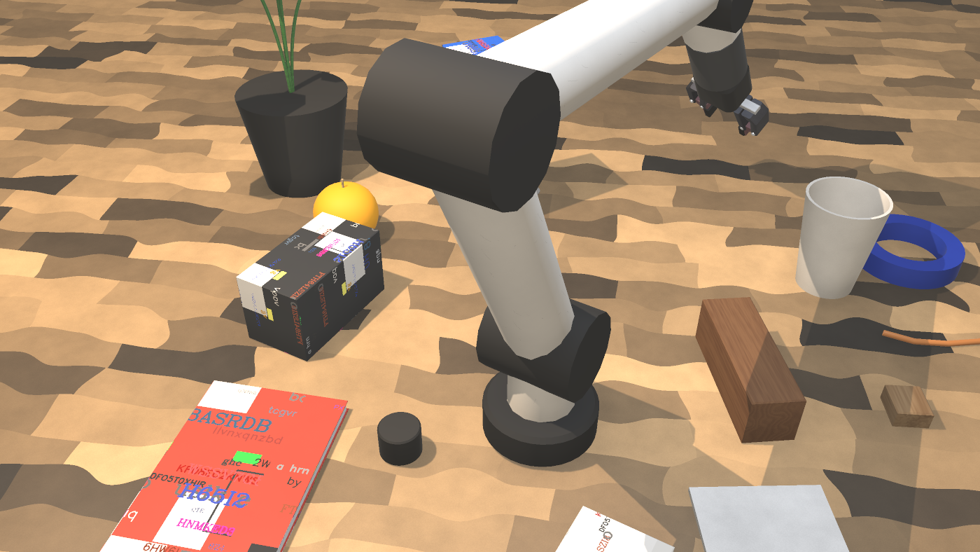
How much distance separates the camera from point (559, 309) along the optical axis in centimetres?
60.7

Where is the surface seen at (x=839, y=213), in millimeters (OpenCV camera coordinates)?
(374, -67, 900)

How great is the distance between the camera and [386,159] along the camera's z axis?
45.3cm

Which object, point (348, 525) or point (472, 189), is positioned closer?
point (472, 189)

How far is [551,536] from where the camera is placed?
2.138ft

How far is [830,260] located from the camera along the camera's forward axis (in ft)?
2.82

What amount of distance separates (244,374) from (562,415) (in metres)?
0.31

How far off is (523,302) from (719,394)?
293 mm

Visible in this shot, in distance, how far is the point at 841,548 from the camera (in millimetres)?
638

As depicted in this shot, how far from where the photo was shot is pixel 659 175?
110.0 cm

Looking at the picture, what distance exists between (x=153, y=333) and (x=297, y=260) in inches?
6.67

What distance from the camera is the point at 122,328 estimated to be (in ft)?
2.78

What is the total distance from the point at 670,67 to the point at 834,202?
560mm

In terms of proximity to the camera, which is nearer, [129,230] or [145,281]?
[145,281]

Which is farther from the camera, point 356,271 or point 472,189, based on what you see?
point 356,271

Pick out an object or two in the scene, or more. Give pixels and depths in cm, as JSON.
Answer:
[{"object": "block", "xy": [749, 370], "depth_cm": 73.0}]

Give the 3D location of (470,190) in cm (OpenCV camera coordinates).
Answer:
(-1.0, -4.4, 43.4)

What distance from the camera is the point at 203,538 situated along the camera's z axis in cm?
63.6
